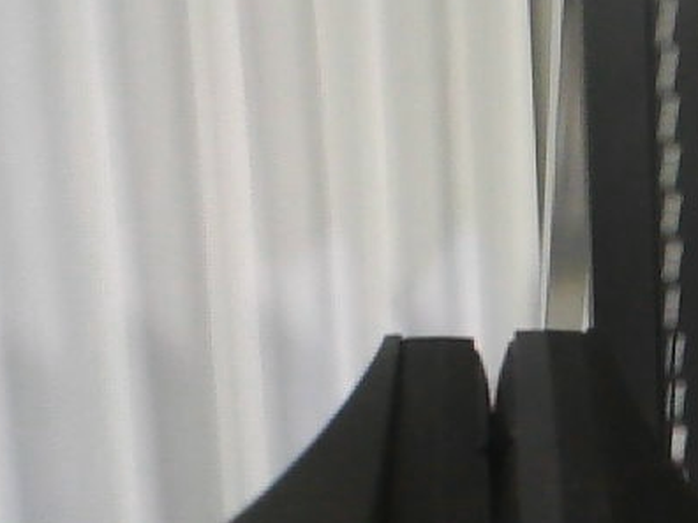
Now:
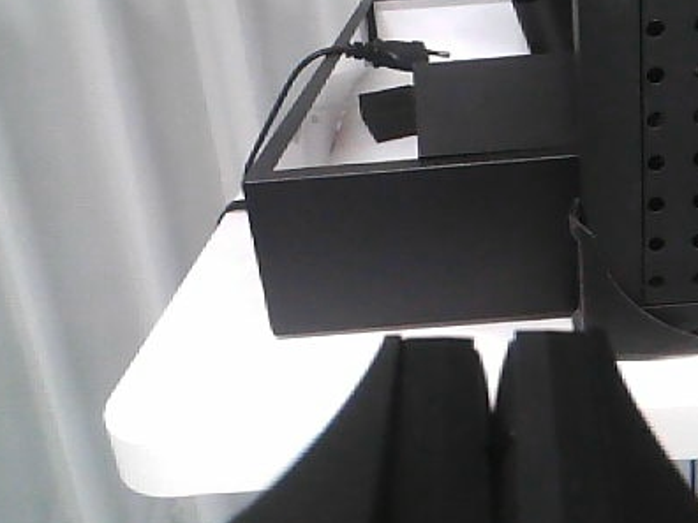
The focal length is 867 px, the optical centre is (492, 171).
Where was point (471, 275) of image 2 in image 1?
out of view
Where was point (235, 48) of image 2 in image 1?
[252, 389]
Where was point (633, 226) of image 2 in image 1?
out of view
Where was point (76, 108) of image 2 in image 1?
[88, 439]
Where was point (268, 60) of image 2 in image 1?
[284, 401]
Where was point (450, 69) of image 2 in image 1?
out of view
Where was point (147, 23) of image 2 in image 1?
[170, 360]
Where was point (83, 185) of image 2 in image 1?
[82, 517]
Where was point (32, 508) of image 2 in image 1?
out of view
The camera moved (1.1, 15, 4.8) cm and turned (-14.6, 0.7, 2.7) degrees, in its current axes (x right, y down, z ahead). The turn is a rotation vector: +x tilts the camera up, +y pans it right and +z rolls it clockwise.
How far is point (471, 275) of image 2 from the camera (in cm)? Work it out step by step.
In image 1: out of view, so can't triangulate
Estimated depth: about 36.0 cm
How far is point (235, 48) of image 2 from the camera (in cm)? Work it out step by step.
In image 1: (252, 389)
Lens distortion: small
Corrected for the turn = (252, 389) rotated by (14.6, -0.7, -2.7) degrees = (253, 175)
Parallax in y = 175 - 48 = 127 px
Pixels from centre = 175 - 171 = 4 px
Depth = (focal length * move down - pixels from centre * move ahead) / parallax = (867 * 15 - 4 * 4.8) / 127 = (13005 - 19.2) / 127 = 12985.8 / 127 = 102.3 cm
